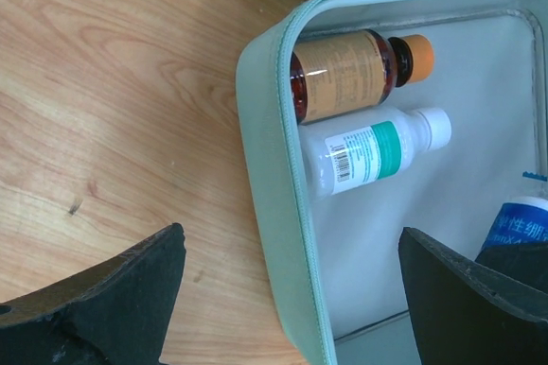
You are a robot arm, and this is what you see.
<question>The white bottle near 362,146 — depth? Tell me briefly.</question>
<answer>226 mm.</answer>
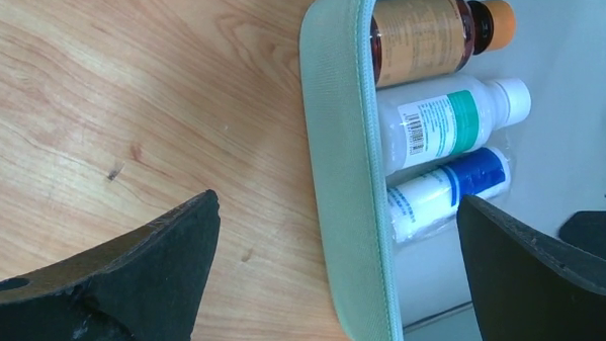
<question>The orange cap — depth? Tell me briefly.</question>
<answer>238 mm.</answer>
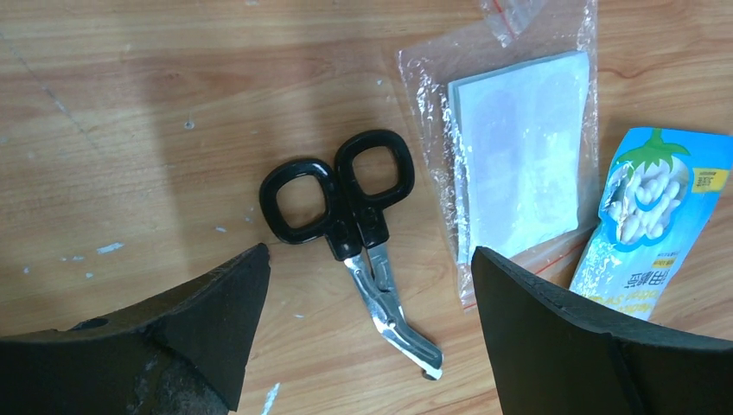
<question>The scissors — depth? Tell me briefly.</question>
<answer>154 mm.</answer>
